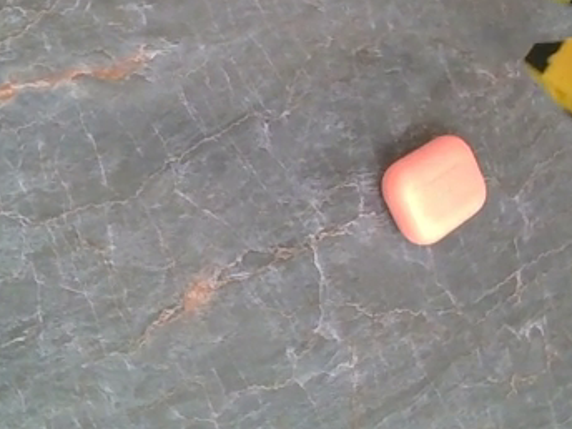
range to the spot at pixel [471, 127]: 37.2 cm.
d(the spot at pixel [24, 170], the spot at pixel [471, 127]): 24.3 cm.
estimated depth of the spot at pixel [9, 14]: 24.9 cm.
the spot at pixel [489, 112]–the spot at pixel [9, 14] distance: 26.4 cm.
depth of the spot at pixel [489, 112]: 38.1 cm.
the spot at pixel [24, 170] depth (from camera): 24.7 cm.
